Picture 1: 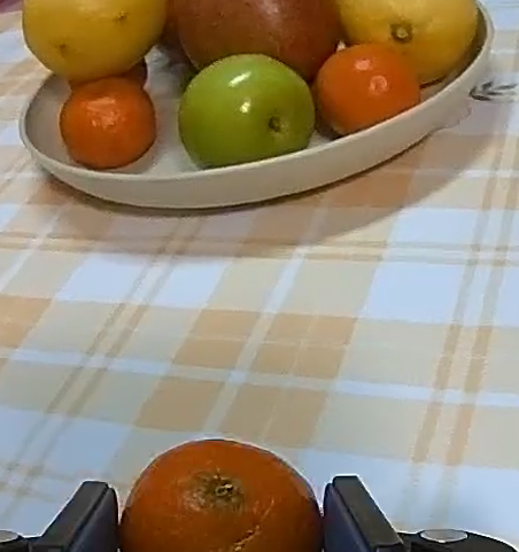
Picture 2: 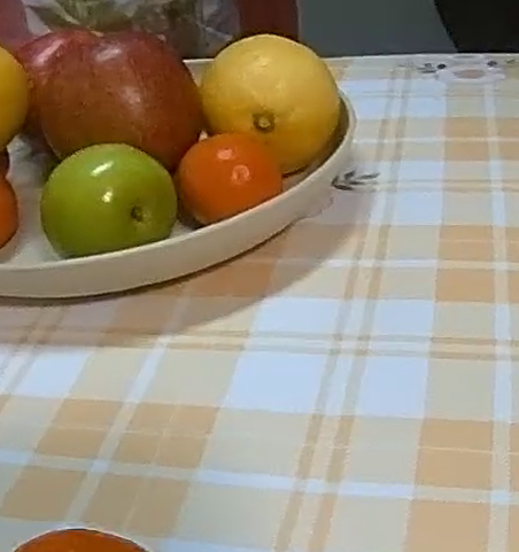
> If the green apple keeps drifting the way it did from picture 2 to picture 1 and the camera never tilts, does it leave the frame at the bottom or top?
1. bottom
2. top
2
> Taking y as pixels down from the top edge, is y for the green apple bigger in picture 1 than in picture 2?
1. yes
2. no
2
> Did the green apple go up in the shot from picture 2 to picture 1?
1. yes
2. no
1
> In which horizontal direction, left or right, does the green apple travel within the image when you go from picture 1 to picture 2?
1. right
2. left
2
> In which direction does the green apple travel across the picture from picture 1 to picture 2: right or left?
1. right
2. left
2
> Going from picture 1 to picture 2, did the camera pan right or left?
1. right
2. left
1
